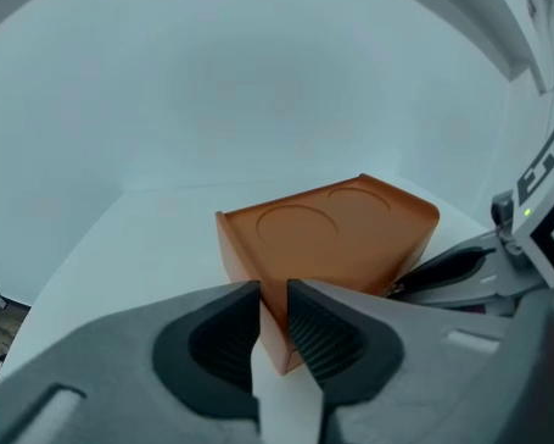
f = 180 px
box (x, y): [323, 232]
